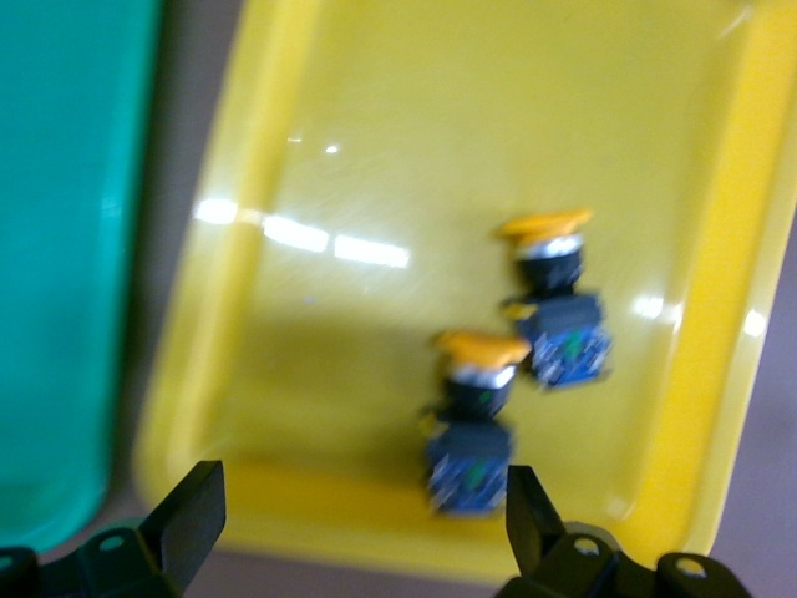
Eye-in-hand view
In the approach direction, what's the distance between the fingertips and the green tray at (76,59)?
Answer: 2.2 inches
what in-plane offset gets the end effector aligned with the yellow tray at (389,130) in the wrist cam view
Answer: right: 0.2 inches, up: 5.2 inches
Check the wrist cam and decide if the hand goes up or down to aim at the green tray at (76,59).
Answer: up
